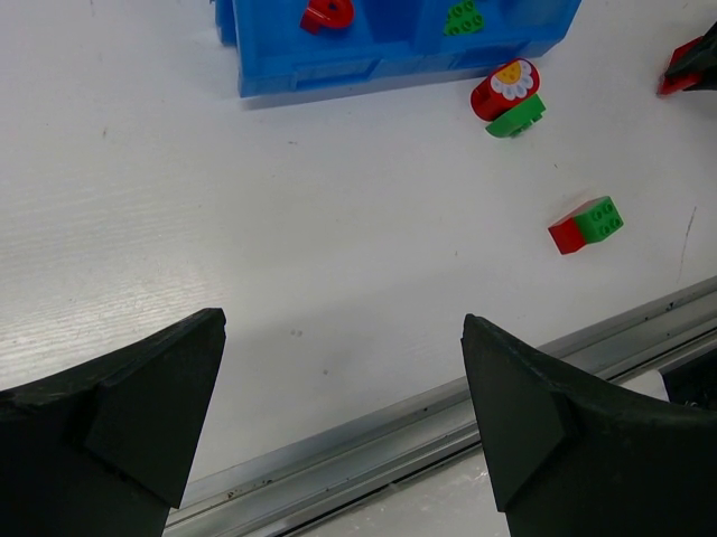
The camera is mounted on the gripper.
Which way does the blue tray at <394, 38> have to go in the picture to reach the small green brick at <598, 220>? Up or down? down
to avoid bumping into the blue tray at <394, 38>, should the gripper go left or right? left
In the picture, is the small green brick at <598, 220> further left or further right than the blue tray at <394, 38>? right
